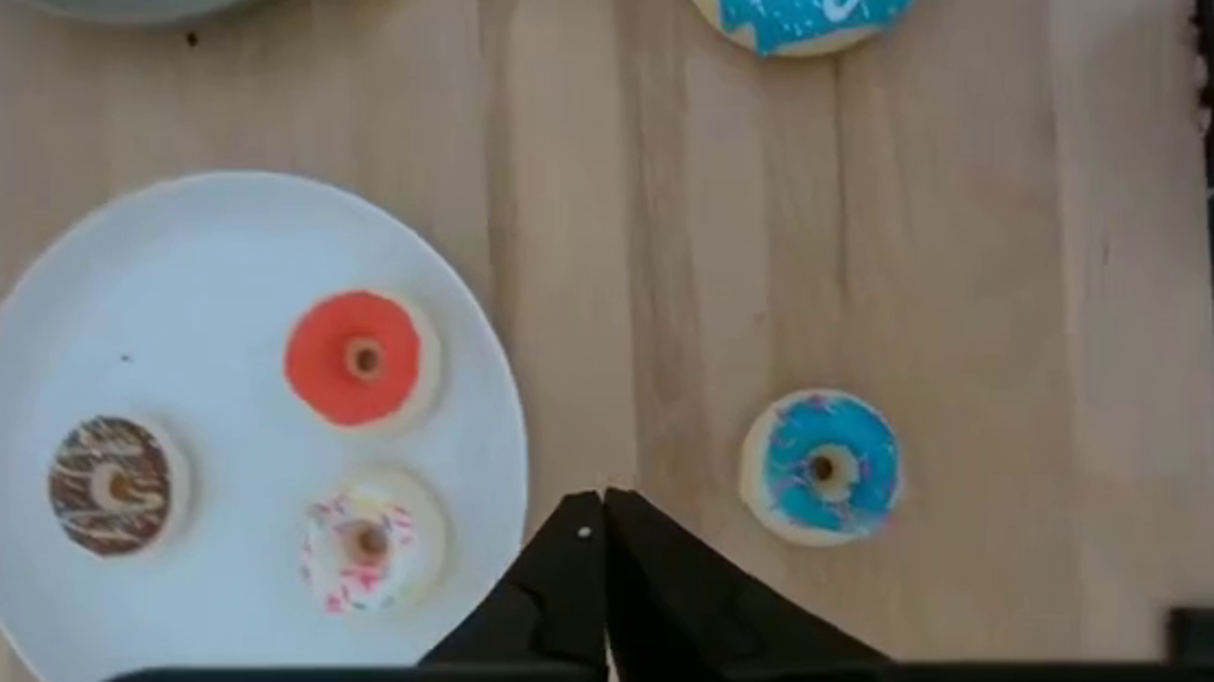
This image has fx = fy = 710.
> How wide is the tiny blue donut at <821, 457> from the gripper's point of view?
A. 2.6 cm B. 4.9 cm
B
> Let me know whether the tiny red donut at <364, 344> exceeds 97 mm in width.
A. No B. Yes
A
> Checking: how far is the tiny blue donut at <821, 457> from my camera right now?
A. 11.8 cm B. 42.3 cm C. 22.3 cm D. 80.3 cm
C
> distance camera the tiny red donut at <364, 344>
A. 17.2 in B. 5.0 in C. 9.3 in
C
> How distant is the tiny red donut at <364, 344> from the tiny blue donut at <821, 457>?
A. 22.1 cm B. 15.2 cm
B
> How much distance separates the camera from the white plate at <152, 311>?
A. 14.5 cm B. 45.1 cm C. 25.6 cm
C
